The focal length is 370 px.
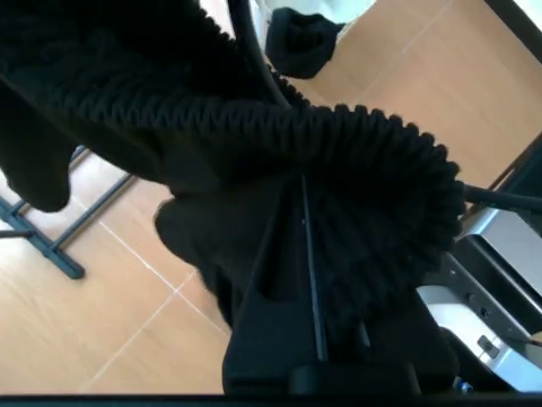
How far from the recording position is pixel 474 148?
4.370ft

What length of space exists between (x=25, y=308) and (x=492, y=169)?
1623 millimetres

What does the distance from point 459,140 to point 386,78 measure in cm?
35.4

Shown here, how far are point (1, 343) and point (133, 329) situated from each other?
0.367m

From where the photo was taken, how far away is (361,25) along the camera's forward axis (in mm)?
1356

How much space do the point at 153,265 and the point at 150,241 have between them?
74mm

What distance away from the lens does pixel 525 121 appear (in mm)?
1360

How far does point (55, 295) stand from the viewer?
44.76 inches

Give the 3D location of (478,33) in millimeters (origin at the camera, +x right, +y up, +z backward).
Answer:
(807, 661, -1390)

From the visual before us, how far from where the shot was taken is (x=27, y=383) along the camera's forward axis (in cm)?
110.9

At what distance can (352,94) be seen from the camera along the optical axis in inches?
52.94

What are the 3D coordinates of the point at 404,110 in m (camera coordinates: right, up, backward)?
(0.494, 0.343, -1.334)

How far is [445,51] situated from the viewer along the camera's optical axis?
1403mm

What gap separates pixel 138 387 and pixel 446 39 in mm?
1644

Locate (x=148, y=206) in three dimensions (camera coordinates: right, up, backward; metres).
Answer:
(-0.381, -0.008, -1.189)

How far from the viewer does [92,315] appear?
1142mm

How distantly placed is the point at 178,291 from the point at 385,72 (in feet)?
3.498

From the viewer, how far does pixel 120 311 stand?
3.776 feet
